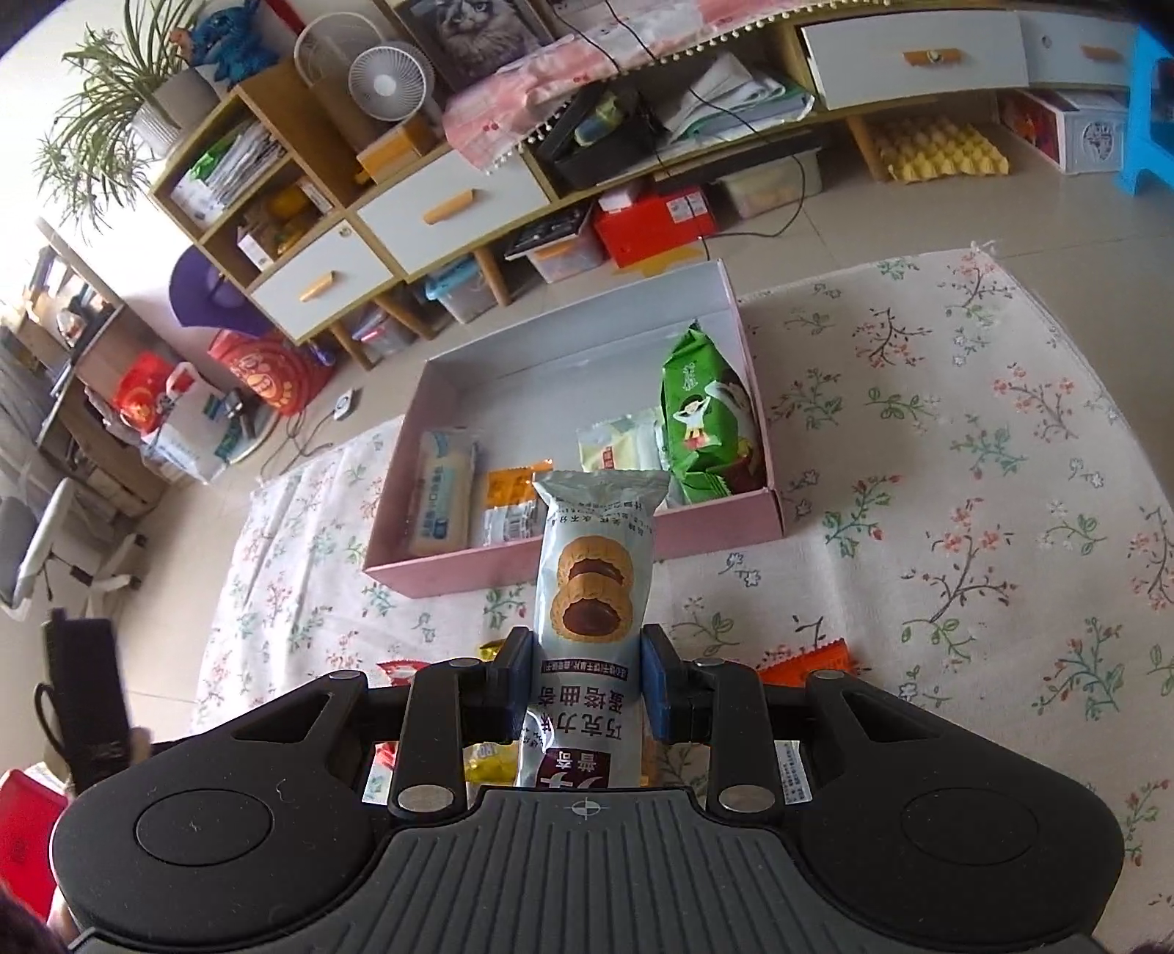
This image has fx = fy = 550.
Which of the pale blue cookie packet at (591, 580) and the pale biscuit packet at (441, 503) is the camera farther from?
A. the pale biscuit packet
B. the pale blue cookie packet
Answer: A.
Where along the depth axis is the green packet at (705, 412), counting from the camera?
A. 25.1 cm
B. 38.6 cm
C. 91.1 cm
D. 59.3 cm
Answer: A.
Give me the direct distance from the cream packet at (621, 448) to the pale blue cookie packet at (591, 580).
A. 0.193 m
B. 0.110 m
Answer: A.
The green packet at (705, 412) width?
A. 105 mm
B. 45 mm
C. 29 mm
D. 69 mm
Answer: B.
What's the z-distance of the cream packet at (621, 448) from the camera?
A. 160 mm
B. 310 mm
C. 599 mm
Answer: B.
